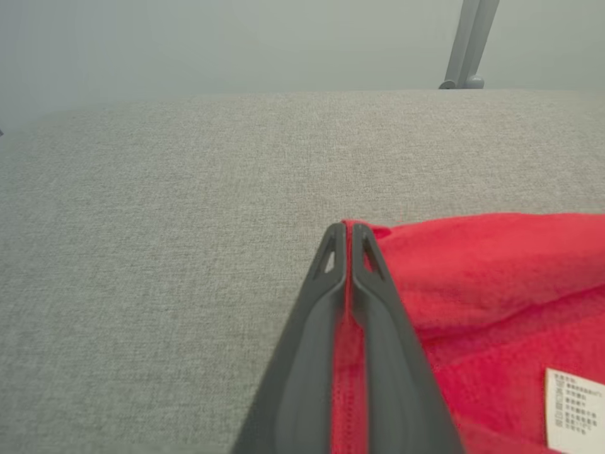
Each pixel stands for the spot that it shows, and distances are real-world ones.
The distance separating the spot at pixel x=279, y=61 and the spot at pixel x=161, y=78 is roughly 232 millimetres.
The distance separating the spot at pixel x=71, y=325 and the spot at pixel x=123, y=96 is roughly 614 millimetres.
The distance separating the spot at pixel x=474, y=336 and the spot at pixel x=549, y=117 is roughly 244 millimetres.
The spot at pixel x=474, y=336 sits 139 millimetres from the camera.
Comparing how far the spot at pixel x=162, y=299 and the spot at pixel x=279, y=61 are from the camera, the farther is the spot at pixel x=279, y=61.
The range from the camera to the spot at pixel x=123, y=96 is 640 millimetres.
The depth of the spot at pixel x=161, y=78 is 612 millimetres.
